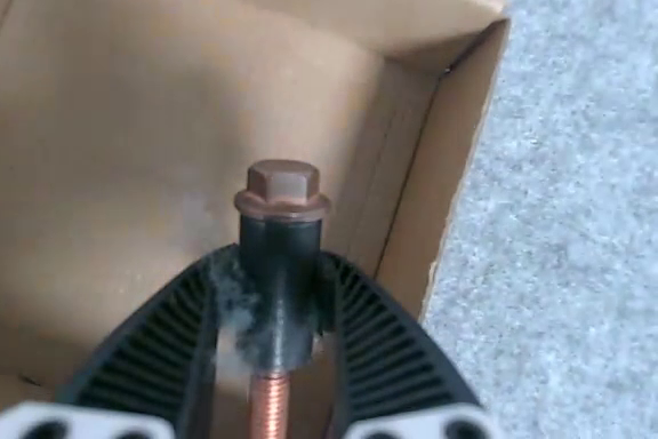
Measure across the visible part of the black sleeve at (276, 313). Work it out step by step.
Actual span ≈ 3.3 cm
Endpoints: (275, 373), (280, 223)
Apparent span = sqrt((280 - 275)^2 + (373 - 223)^2) = 150 px
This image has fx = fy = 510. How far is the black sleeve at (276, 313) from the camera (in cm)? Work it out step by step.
Distance = focal length * actual span / apparent span = 510 * 3.3 / 150 = 11.2 cm
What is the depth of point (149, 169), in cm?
18.0
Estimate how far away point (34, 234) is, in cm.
17.5
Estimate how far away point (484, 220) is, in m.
0.19
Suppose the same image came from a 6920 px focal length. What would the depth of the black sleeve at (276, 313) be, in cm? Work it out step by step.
Distance = focal length * actual span / apparent span = 6920 * 3.3 / 150 = 152.2 cm
